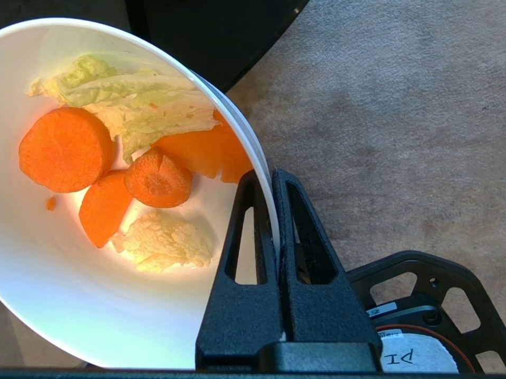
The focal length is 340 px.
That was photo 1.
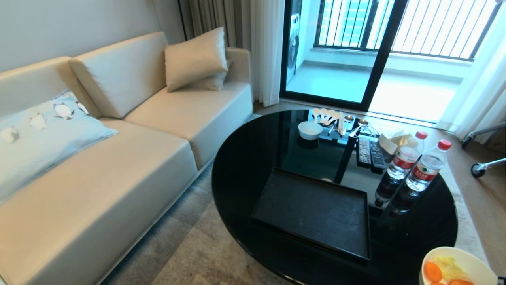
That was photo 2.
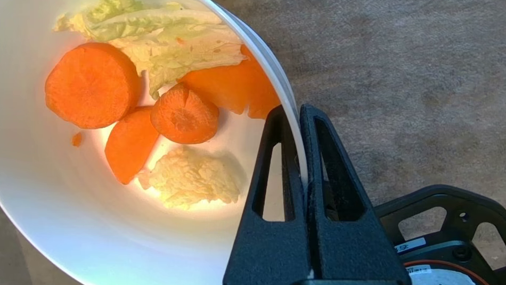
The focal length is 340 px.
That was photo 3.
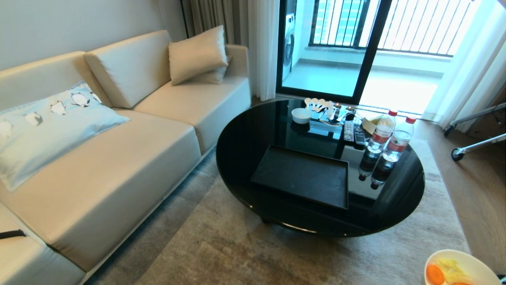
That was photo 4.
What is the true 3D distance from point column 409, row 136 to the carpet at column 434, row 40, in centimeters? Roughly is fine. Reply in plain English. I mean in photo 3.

It's about 21 centimeters.

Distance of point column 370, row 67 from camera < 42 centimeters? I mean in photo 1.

No

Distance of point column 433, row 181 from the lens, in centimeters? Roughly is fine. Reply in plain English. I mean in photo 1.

74 centimeters.

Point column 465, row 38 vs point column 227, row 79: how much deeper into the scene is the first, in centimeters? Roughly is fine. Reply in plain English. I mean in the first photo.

The gap is 36 centimeters.

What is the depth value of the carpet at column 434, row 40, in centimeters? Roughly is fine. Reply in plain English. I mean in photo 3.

It's about 67 centimeters away.

